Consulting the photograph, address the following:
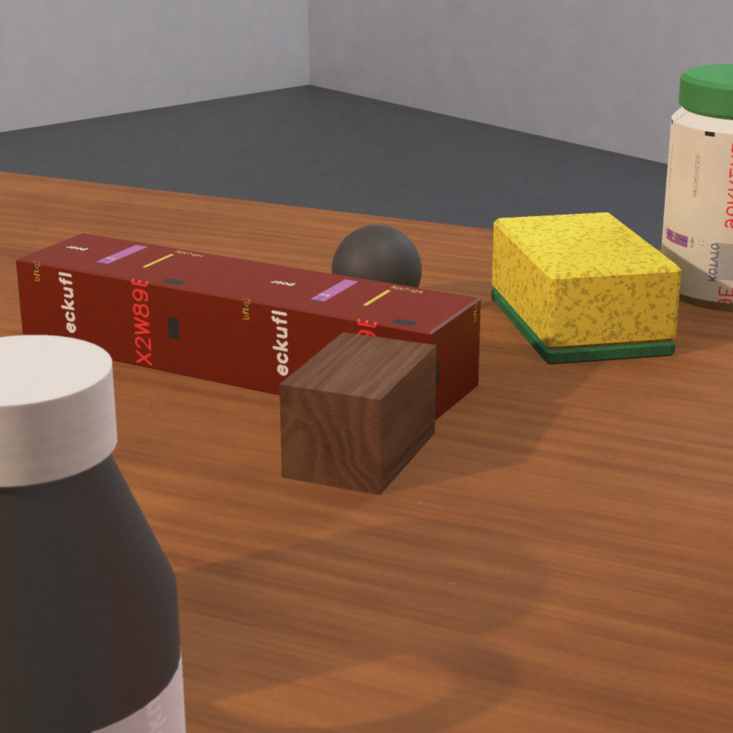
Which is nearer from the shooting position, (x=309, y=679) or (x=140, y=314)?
(x=309, y=679)

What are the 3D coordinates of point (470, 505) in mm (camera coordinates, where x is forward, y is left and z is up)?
(470, -34, -45)

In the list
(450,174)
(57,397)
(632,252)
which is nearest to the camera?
(57,397)

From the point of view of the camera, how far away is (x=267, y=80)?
4.439m

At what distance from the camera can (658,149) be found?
140.57 inches

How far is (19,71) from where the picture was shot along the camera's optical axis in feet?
12.760

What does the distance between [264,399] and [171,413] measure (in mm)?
37

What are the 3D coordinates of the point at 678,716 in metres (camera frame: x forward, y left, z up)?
(0.362, -0.078, -0.087)

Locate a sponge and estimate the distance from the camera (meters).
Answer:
(585, 288), 0.576 meters

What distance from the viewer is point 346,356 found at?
0.501 m

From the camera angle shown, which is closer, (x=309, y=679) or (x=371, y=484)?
(x=309, y=679)

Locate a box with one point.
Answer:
[233, 313]

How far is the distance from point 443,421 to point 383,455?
6.3 cm

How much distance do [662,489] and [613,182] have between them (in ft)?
9.801

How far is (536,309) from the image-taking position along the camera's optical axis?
0.593m

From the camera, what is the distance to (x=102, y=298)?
58.2cm

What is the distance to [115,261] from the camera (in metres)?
0.594

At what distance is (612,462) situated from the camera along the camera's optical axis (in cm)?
50.0

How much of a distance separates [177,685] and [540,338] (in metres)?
0.370
